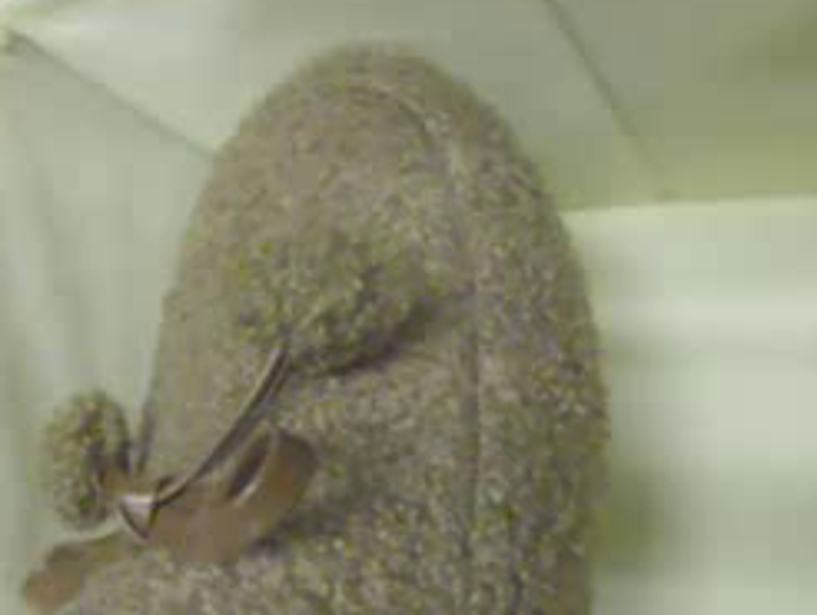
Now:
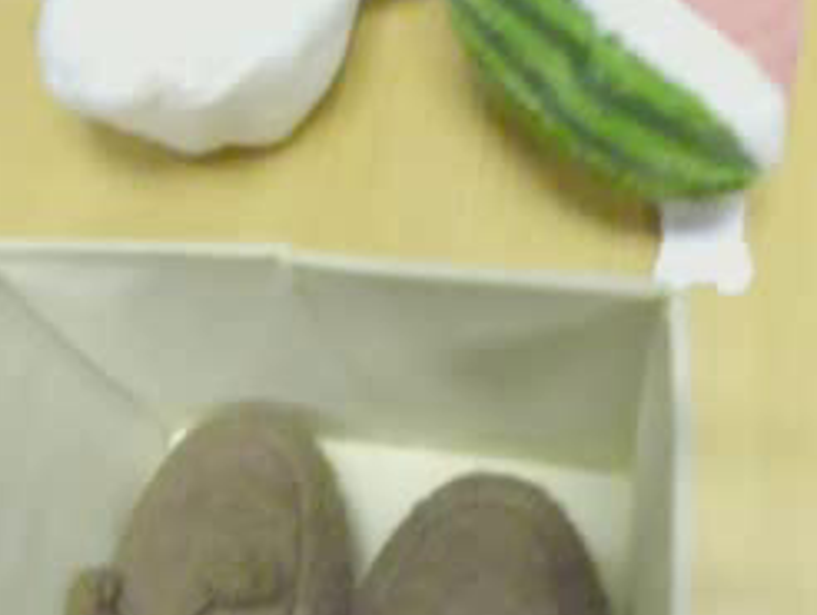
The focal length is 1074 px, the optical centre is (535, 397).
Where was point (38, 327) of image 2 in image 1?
[110, 106]
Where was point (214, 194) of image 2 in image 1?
out of view
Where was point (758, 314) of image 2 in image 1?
out of view
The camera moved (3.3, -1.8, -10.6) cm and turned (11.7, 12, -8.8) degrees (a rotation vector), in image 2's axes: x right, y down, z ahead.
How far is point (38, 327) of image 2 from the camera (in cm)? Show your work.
Match in image 1: (110, 106)
Lens distortion: too large to triangulate
Depth ≈ 29.2 cm
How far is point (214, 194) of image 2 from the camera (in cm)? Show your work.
Match in image 1: out of view, so can't triangulate
Depth ≈ 45.7 cm
